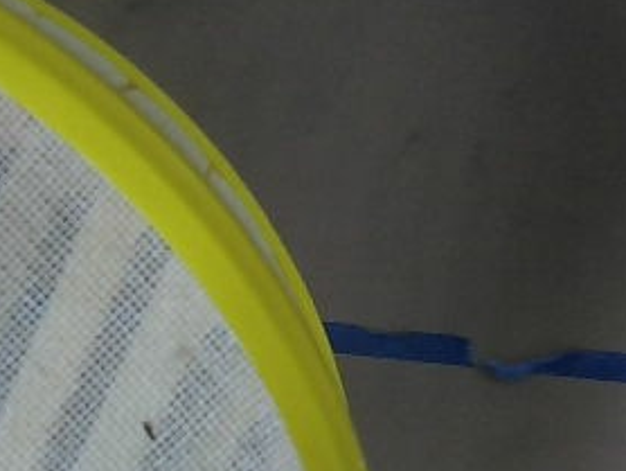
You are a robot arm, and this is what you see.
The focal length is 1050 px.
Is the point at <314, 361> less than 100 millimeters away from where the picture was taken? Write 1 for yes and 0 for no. 0
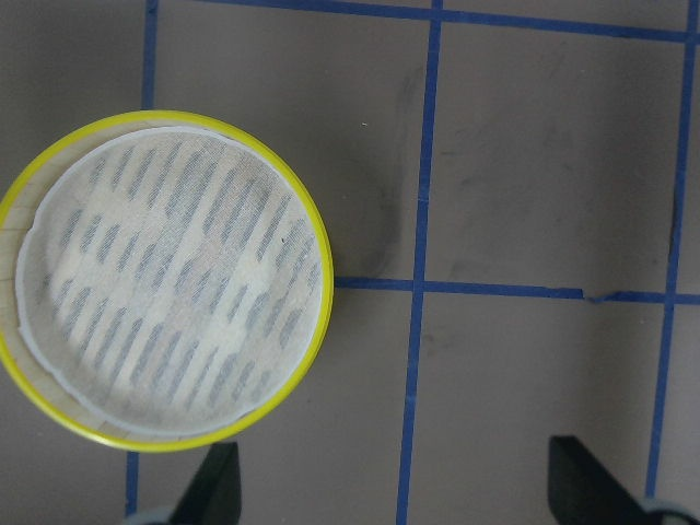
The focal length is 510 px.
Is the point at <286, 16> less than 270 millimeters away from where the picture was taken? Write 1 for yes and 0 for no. 0
